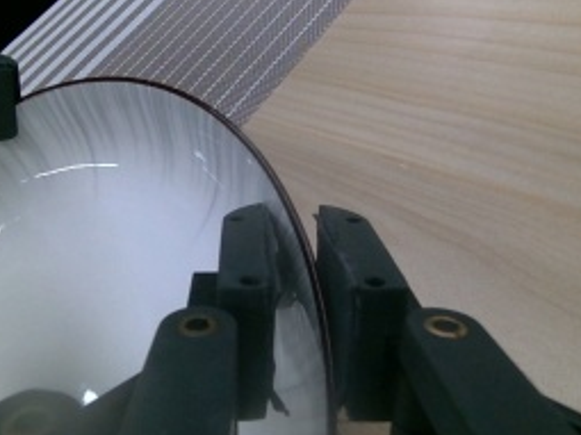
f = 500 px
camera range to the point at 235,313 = 7.5cm
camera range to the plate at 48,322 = 16.9cm
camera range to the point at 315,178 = 19.4cm
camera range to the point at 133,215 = 16.2cm
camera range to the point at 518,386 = 5.8cm
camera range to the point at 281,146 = 21.1cm
